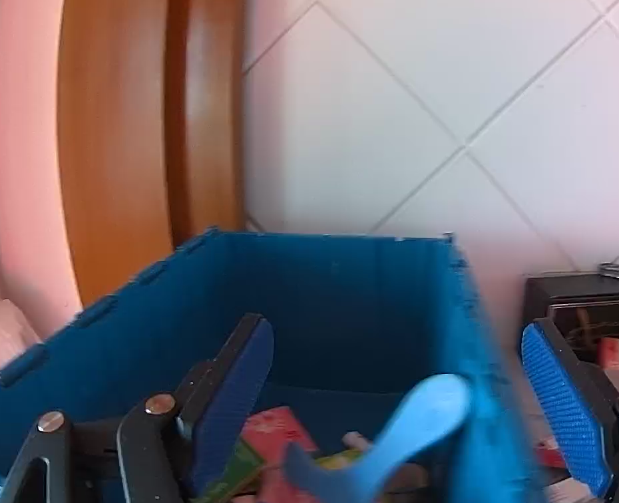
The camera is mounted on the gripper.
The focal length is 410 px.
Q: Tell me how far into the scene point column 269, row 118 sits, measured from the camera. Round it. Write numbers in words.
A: seventy-six centimetres
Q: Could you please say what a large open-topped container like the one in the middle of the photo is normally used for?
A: It is normally used for storing or carrying things.
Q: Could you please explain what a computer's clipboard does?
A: A clipboard temporarily holds copied or cut data so that it can be pasted somewhere else.
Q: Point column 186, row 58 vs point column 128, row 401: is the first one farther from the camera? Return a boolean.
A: true
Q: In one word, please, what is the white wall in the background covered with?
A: Tiles
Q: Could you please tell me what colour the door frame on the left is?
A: The door frame on the left is brown.
